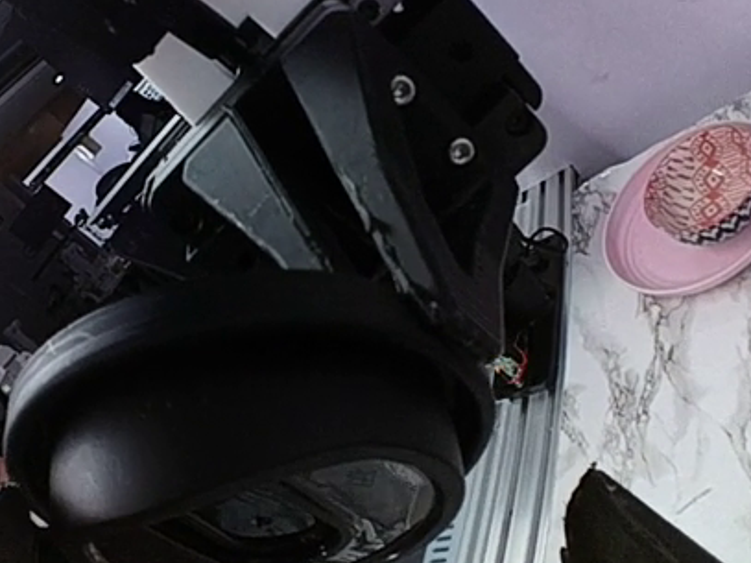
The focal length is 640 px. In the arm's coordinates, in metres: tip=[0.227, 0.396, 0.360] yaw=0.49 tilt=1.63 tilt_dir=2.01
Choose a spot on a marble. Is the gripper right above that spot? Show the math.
Marble: at (742, 401)
Going straight down, the gripper lands at: (302, 525)
Offset right in the image ≈ 0.096 m
Offset up in the image ≈ 0.213 m
Image right, in the arm's axes = (cos(yaw), sin(yaw)) = (cos(0.49), sin(0.49)) = (0.882, 0.471)
Image up, in the arm's axes = (-sin(yaw), cos(yaw)) = (-0.471, 0.882)
Move = offset right · image right + offset up · image up = 0.096 · (0.882, 0.471) + 0.213 · (-0.471, 0.882) = (-0.016, 0.233) m
New position = tip + move = (0.227, 0.396) + (-0.016, 0.233) = (0.211, 0.629) m
Distance to move = √((-0.016)² + 0.233²) = 0.234 m
Lined up (within 0.02 m)? 0.234 ≥ 0.02, so no
